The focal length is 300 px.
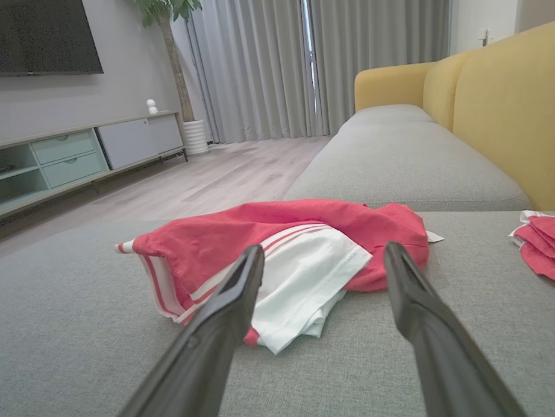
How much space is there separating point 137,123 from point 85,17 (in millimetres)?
855

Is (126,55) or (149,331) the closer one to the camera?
(149,331)

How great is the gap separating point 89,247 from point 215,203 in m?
1.341

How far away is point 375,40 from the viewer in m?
3.179

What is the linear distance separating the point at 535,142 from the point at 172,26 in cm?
391.2

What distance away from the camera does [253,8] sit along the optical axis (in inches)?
137.18

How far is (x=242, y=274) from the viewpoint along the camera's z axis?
0.094 m

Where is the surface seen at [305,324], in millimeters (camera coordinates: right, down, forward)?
(22, 93, 232)

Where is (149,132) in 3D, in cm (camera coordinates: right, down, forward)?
(-108.0, -64.5, 276.0)

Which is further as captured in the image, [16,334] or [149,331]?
[16,334]

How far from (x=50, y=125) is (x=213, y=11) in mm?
2264

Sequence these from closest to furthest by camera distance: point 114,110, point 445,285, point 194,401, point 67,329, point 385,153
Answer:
point 194,401 < point 445,285 < point 67,329 < point 385,153 < point 114,110

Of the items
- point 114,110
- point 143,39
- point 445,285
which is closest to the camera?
point 445,285

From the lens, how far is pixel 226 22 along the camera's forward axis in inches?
142.84

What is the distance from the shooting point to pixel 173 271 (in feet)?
0.823

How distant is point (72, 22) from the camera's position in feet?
7.980

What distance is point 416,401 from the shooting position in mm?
172

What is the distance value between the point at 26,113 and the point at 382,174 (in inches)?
99.60

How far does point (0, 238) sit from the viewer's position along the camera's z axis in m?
1.848

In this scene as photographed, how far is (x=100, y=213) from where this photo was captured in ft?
6.517

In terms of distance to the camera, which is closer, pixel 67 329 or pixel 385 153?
pixel 67 329

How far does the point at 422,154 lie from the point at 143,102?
3043 mm

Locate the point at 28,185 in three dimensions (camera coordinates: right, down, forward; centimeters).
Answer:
(-153.7, -13.8, 203.1)
